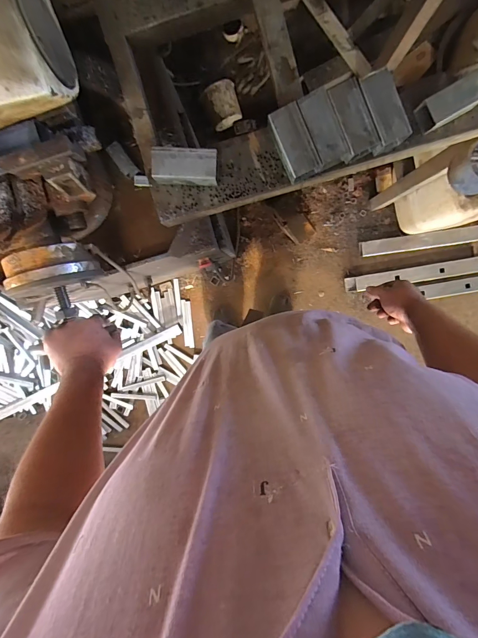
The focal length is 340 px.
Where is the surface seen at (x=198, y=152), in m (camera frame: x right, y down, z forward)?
(-0.060, -0.250, 0.506)

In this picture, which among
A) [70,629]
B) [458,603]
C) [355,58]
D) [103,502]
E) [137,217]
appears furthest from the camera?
[355,58]

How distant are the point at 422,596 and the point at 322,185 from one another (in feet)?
4.34

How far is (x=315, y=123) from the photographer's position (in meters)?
0.49

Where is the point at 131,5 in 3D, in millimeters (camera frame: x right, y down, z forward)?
(-165, -482, 517)

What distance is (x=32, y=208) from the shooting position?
1.879 feet

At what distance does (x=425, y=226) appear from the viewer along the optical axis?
3.639 ft

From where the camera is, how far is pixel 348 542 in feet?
0.58

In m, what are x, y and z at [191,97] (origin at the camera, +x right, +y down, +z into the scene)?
(-0.170, -0.790, 1.202)

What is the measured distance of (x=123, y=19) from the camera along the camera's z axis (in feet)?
1.74

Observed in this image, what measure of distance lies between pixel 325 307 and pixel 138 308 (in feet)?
2.49

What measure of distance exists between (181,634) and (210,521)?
0.05m

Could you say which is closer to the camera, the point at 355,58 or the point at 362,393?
the point at 362,393

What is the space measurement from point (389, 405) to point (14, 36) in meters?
0.46

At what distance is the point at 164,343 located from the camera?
1.40 meters

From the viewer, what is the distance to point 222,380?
0.35m

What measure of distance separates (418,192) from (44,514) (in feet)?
4.04

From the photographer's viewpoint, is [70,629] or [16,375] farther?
[16,375]

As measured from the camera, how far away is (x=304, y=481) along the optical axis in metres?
0.21

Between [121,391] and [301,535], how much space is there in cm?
135.2

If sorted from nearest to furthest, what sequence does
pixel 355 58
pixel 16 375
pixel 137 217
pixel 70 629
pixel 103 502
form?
pixel 70 629 < pixel 103 502 < pixel 137 217 < pixel 355 58 < pixel 16 375

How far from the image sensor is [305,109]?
0.49 meters

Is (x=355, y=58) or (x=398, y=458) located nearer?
(x=398, y=458)
